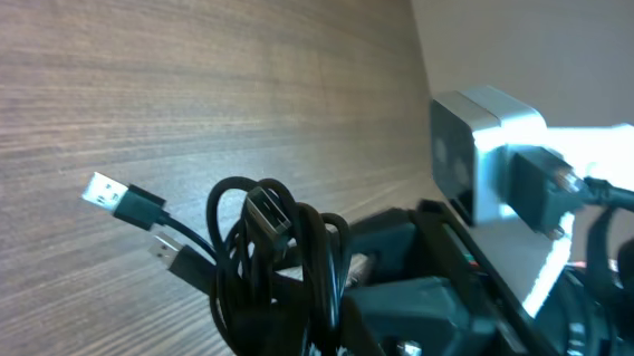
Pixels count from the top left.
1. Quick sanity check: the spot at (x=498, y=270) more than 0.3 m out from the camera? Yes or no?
no
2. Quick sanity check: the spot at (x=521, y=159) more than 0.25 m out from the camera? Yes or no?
no
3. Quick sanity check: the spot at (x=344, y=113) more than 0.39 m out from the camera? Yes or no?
yes
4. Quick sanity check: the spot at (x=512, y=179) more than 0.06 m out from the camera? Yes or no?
yes
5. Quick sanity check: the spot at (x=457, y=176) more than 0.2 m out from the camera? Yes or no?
no
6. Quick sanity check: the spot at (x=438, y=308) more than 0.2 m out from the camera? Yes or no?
no
